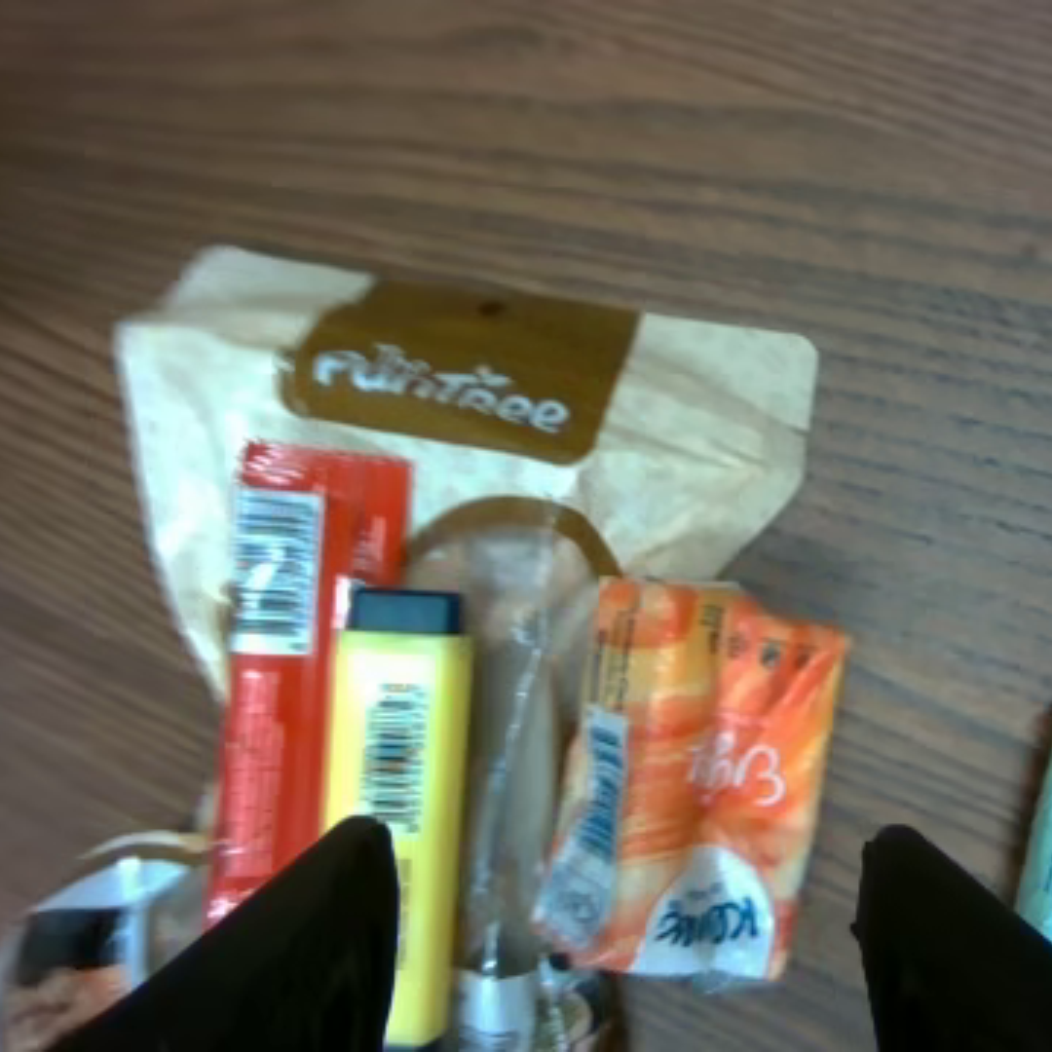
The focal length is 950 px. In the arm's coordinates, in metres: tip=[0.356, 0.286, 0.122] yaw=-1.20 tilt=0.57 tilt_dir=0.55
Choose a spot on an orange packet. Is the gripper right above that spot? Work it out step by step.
Orange packet: pixel (714, 676)
Spot straight below the gripper: (691, 767)
Error right in the picture ~ 0.003 m
Error up in the picture ~ 0.017 m
Picture right, in the arm's axes = (cos(yaw), sin(yaw)) = (cos(-1.20), sin(-1.20)) = (0.362, -0.932)
Picture up, in the arm's axes = (-sin(yaw), cos(yaw)) = (0.932, 0.362)
Move = error right * picture right + error up * picture up = 0.003 * (0.362, -0.932) + 0.017 * (0.932, 0.362) = (0.017, 0.003) m
New position = tip + move = (0.356, 0.286) + (0.017, 0.003) = (0.373, 0.289) m
Length of the move = sqrt(0.017**2 + 0.003**2) = 0.017 m
Lined up (within 0.02 m)? 0.017 < 0.02, so yes
